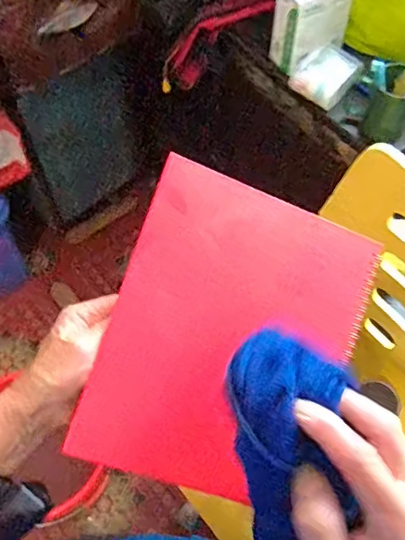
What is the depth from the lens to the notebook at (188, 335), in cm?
42.9
